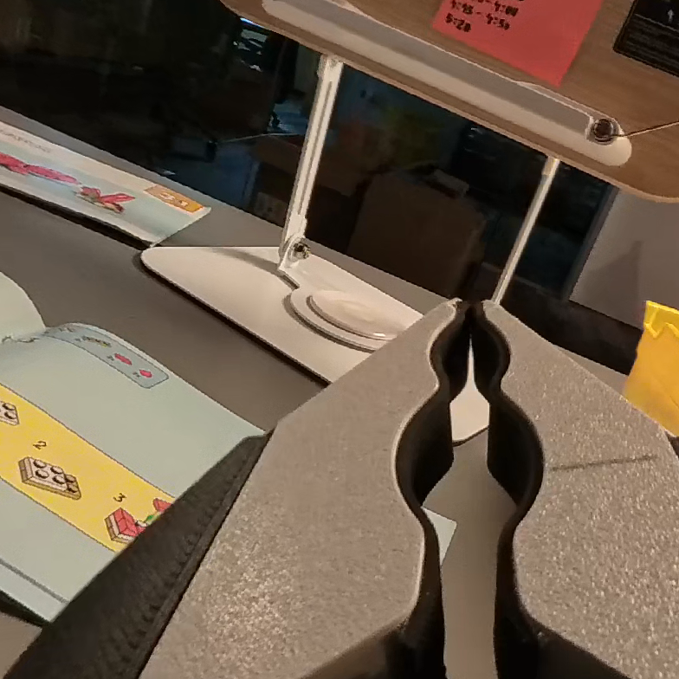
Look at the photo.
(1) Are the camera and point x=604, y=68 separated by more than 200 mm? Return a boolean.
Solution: True
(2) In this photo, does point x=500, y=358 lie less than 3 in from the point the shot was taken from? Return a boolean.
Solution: False
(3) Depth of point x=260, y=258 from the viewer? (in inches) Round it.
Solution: Around 20 in
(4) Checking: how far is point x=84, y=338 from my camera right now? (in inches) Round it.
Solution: Around 12 in
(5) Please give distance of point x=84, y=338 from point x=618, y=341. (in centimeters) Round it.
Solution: Around 360 cm
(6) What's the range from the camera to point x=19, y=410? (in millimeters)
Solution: Around 254 mm
